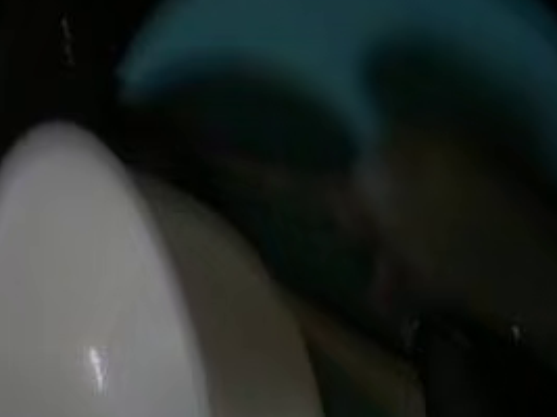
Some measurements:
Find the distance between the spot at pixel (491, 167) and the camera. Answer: about 14.6 centimeters
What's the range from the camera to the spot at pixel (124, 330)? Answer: about 21.9 centimeters
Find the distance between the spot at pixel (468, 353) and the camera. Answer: about 9.8 centimeters
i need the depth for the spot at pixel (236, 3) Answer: about 20.5 centimeters
